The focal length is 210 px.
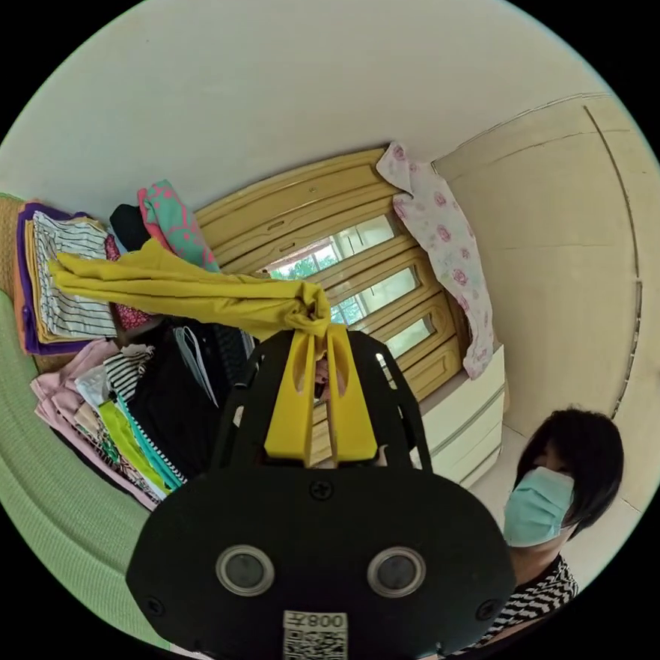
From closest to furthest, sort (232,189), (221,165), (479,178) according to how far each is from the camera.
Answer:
(221,165) → (232,189) → (479,178)

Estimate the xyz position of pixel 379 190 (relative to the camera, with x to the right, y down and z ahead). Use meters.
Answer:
(0.330, -0.912, 1.191)

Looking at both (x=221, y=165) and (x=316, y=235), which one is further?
(x=316, y=235)

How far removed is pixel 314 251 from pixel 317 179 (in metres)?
0.462

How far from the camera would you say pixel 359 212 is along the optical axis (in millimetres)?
1190

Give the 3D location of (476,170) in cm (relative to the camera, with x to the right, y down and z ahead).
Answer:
(165.1, -176.1, 160.6)

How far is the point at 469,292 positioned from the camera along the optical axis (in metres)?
1.353

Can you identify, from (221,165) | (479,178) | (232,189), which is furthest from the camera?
(479,178)

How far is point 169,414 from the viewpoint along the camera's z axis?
371 mm

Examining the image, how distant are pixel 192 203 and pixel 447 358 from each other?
2.087m

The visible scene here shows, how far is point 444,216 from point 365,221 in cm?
68.4

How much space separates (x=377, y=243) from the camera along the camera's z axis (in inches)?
50.51

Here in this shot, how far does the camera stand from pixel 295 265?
3.806 feet

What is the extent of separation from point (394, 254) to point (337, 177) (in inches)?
24.23

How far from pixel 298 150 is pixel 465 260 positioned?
1.391 m

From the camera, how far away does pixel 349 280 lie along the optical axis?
125.9 centimetres

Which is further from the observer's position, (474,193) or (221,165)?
(474,193)

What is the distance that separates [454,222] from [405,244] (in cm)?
54.5

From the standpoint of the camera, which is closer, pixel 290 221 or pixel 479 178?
pixel 290 221

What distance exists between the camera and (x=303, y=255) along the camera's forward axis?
116.6cm

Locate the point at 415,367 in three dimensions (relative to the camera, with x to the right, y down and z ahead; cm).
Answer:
(65.7, 28.0, 152.6)

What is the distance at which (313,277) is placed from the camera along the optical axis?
1191mm

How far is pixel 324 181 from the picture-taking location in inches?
43.61
